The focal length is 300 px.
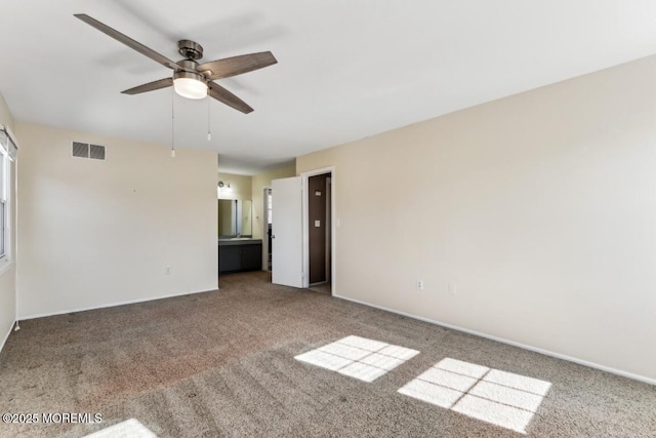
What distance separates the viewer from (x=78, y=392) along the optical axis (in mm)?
2158

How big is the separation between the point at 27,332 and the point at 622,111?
601cm

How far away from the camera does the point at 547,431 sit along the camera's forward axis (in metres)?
1.76

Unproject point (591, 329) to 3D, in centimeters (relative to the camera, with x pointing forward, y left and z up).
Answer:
(252, -218, -92)

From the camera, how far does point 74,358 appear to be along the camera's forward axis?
270 centimetres

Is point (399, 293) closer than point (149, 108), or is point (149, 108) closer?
point (149, 108)

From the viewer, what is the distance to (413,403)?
2.03 meters

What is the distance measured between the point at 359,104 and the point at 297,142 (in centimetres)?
167

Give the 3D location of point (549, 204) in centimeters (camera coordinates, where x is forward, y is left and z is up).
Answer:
(272, -198, 13)

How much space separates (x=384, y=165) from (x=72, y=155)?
4.19 meters

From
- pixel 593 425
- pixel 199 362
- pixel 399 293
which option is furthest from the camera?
pixel 399 293

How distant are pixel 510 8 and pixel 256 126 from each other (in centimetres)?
288

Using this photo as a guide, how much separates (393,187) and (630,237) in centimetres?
231

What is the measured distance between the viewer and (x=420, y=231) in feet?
12.2

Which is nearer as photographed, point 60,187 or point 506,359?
point 506,359

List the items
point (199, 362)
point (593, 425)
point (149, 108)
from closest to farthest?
point (593, 425) < point (199, 362) < point (149, 108)

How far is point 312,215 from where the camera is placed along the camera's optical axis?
18.6ft

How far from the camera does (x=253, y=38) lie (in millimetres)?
2035

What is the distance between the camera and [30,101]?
306 centimetres

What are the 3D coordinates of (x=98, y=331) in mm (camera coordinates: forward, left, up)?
(3346, 2515, -1238)

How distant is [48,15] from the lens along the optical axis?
1.80 meters

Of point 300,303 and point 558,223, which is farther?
point 300,303

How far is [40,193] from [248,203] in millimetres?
4370
